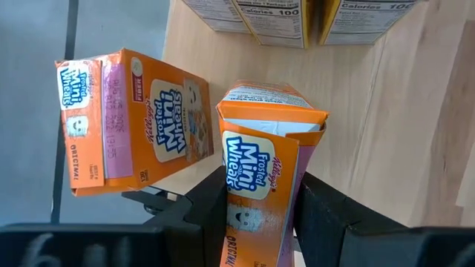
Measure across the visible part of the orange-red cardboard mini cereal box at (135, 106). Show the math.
Actual size ≈ 6.9 cm
Edges: (129, 50), (144, 185)
Size in pixels = √((144 − 129)² + (185 − 50)²) = 136 px
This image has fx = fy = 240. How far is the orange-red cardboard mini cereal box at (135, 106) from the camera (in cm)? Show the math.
Distance from the camera = focal length × actual size ÷ size in pixels = 240 × 6.9 ÷ 136 = 12.2 cm
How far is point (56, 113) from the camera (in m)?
1.605
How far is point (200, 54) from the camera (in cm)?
23.0
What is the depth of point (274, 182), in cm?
8.4
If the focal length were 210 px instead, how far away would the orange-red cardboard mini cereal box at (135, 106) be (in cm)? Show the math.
Distance from the camera = focal length × actual size ÷ size in pixels = 210 × 6.9 ÷ 136 = 10.7 cm
